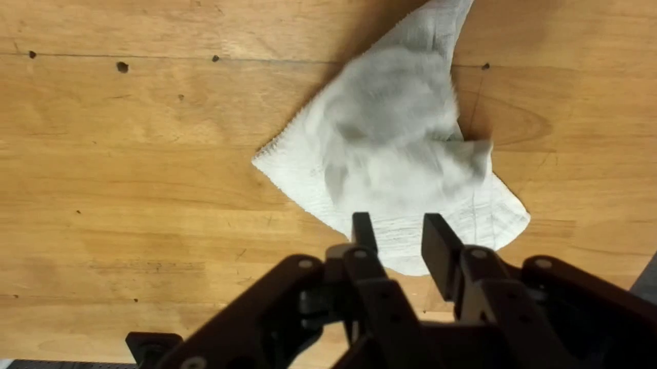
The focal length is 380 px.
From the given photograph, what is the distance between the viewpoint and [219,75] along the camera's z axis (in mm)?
301

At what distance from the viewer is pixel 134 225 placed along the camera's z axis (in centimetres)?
40.5

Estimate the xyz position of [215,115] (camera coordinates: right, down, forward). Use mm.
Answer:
(-98, -61, 323)

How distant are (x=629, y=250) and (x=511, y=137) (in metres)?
0.21

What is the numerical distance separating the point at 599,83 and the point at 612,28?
0.04 m

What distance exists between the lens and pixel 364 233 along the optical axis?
14.6 centimetres

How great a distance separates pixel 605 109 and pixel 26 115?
19.23 inches

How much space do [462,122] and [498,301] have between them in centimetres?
24.8

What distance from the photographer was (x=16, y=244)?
0.43 m

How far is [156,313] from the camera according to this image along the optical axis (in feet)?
1.65

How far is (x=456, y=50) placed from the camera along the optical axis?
0.28m

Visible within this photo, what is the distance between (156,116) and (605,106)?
37.4cm

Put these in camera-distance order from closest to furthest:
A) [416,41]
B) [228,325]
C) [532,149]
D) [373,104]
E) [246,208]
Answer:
[228,325] < [416,41] < [373,104] < [532,149] < [246,208]

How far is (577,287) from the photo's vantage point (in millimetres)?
108

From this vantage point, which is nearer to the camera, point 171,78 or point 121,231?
point 171,78

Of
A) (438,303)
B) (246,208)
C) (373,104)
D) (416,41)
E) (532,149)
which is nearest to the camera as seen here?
(416,41)

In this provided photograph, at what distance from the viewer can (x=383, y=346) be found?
78 mm

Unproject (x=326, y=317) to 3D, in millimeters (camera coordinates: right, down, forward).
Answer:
(-1, 42, 121)

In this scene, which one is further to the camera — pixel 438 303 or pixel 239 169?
pixel 438 303

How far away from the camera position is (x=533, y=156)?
0.34m

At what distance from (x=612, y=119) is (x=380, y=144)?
19.2 cm

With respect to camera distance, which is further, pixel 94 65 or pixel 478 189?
pixel 478 189

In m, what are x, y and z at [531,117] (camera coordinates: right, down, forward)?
(0.168, -0.058, 0.313)
